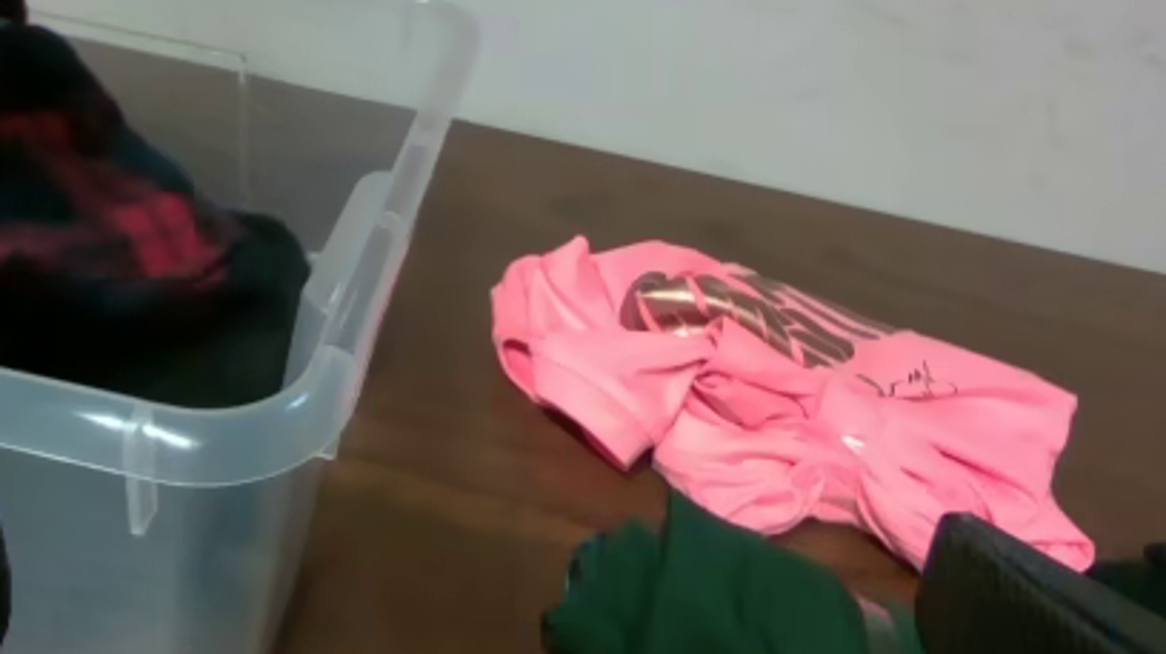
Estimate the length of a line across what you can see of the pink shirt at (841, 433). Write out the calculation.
Real span ≈ 22.3 cm
Endpoints: (495, 308), (1064, 514)
Span in the image = √((1064 − 495)² + (514 − 308)²) = 605 px
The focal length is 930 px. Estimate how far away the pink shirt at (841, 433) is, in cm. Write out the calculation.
Distance from the camera = focal length × real span / span in the image = 930 × 22.3 / 605 = 34.3 cm
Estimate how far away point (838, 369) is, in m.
0.36
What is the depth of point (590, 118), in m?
0.61
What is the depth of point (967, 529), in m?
0.09
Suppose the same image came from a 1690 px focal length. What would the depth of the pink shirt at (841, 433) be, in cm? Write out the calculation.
Distance from the camera = focal length × real span / span in the image = 1690 × 22.3 / 605 = 62.3 cm
